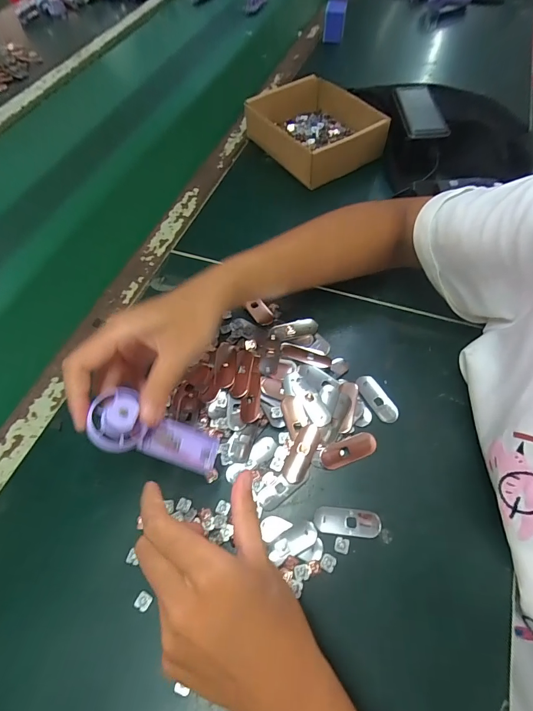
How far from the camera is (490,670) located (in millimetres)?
237

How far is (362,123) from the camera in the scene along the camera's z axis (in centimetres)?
57.1

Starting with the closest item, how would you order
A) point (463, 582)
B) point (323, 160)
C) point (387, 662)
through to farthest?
point (387, 662) → point (463, 582) → point (323, 160)

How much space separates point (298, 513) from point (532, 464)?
0.166 metres

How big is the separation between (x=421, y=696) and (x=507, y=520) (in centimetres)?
12.5

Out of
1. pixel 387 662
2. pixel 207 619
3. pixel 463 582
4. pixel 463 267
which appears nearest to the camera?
pixel 207 619

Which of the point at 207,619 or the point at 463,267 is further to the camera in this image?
the point at 463,267

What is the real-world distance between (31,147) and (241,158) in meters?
0.452

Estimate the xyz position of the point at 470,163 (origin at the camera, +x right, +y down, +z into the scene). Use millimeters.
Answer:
(285, -267, 522)

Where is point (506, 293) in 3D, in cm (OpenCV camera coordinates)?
(18.5, -4.8, 28.9)

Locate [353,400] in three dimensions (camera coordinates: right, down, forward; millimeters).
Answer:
(78, 41, 338)

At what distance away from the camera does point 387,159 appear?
1.705 ft

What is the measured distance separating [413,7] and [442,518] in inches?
50.12

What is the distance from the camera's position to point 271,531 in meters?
0.288

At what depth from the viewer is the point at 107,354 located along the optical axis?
26.0 cm

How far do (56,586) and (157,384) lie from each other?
0.594 feet

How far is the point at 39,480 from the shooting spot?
1.059 feet

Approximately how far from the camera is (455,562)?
27.3 cm

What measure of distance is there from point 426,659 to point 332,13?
3.288 ft

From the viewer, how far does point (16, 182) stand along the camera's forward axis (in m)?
0.703

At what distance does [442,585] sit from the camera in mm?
266

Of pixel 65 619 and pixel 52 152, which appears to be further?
pixel 52 152

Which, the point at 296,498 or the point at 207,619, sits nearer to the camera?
the point at 207,619
